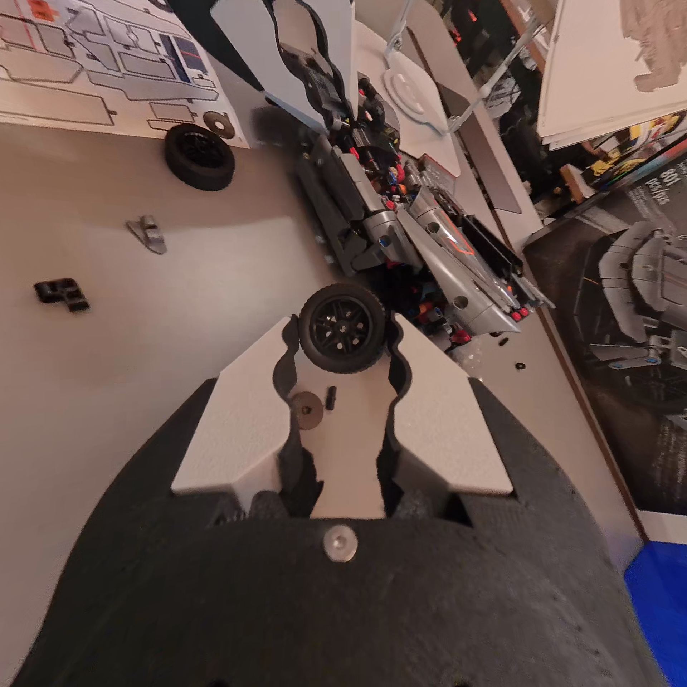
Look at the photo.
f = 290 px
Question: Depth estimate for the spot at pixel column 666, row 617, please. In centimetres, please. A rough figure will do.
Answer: 24 cm

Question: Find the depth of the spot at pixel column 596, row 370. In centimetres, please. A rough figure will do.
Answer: 39 cm

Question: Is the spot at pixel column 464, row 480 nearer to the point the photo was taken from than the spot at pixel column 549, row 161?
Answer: yes

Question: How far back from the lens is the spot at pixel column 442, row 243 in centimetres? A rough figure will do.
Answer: 19 cm

